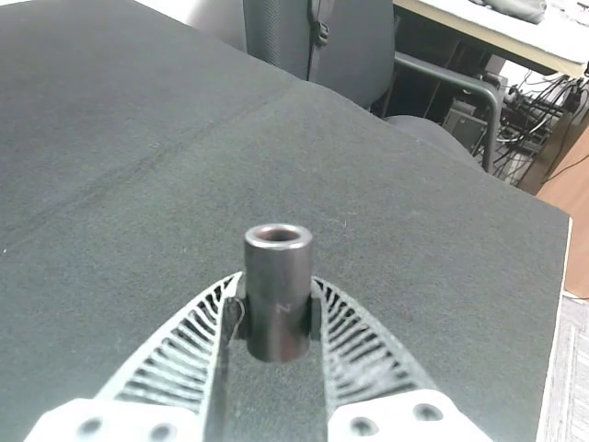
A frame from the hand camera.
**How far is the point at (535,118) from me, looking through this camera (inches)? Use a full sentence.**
Measured from the camera, the point at (535,118) is 72.4 inches away.

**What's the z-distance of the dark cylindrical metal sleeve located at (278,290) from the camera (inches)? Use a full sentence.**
The photo places the dark cylindrical metal sleeve located at (278,290) at a depth of 4.5 inches.

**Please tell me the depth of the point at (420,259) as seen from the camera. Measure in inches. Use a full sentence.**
The depth of the point at (420,259) is 13.3 inches.

